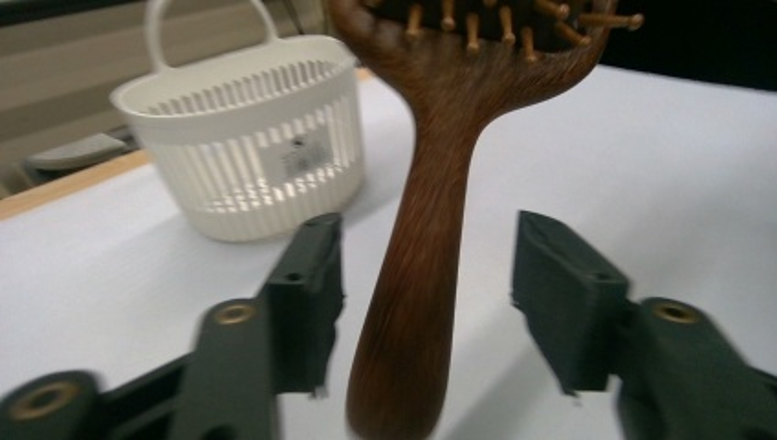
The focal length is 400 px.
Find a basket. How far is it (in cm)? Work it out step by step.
Position in the image: (244, 123)
Opposite edges: (127, 121), (358, 121)
Apparent size = 358 - 127 = 231 px
True size ≈ 14.3 cm
Depth = focal length × true size / apparent size = 400 × 14.3 / 231 = 24.8 cm
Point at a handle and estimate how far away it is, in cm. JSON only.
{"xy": [153, 41], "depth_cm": 27.1}
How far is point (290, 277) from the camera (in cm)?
7.3
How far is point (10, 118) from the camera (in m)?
1.079
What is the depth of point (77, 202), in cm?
35.3
